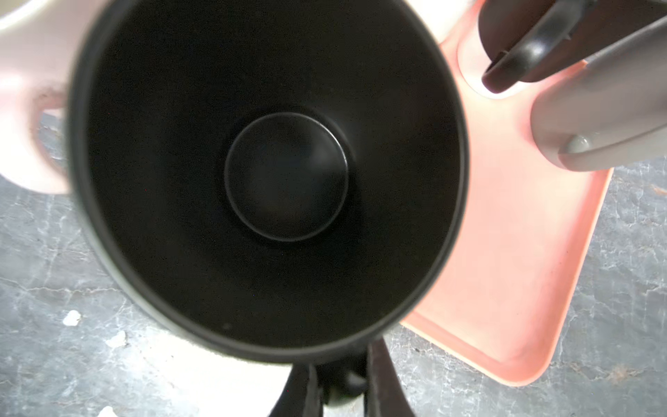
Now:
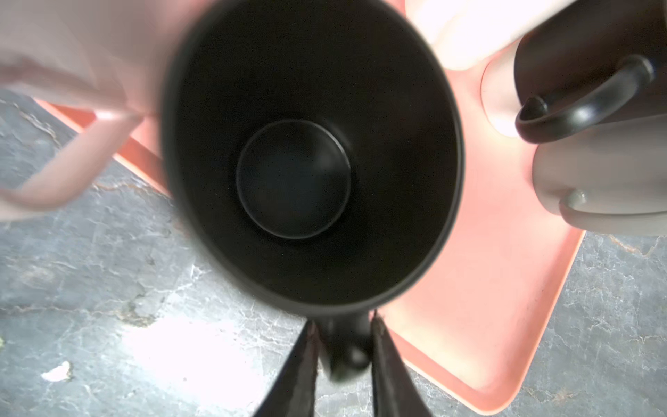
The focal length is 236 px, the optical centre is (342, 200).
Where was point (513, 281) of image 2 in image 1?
[529, 244]
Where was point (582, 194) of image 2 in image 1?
[584, 139]
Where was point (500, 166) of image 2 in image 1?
[492, 129]
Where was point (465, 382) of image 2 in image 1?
[487, 353]
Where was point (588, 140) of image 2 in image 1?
[583, 82]
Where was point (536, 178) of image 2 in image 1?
[536, 134]
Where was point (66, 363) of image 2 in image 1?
[122, 330]
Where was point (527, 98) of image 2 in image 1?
[496, 53]
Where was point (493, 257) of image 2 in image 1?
[500, 220]
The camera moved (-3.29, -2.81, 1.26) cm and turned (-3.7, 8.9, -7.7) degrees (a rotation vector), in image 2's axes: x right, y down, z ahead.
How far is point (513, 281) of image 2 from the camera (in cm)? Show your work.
Same point in image 1: (529, 244)
Lens distortion: small
Corrected for the turn = (529, 244) rotated by (3.7, -8.9, 7.7) degrees = (468, 245)
Shift in x = 468 − 513 = -45 px
Pixels from centre = 468 − 342 = 126 px
Depth = (focal length × move right − pixels from centre × move ahead) / shift = (236 × (-3.29) − 126 × 1.26) / (-45) = (-776.44 − 158.76) / (-45) = -935.2 / (-45) = 20.8 cm
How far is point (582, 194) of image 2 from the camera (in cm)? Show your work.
Same point in image 1: (584, 139)
Lens distortion: small
Corrected for the turn = (584, 139) rotated by (3.7, -8.9, 7.7) degrees = (527, 159)
Shift in x = 527 − 582 = -55 px
Pixels from centre = 527 − 342 = 185 px
Depth = (focal length × move right − pixels from centre × move ahead) / shift = (236 × (-3.29) − 185 × 1.26) / (-55) = (-776.44 − 233.1) / (-55) = -1009.54 / (-55) = 18.4 cm
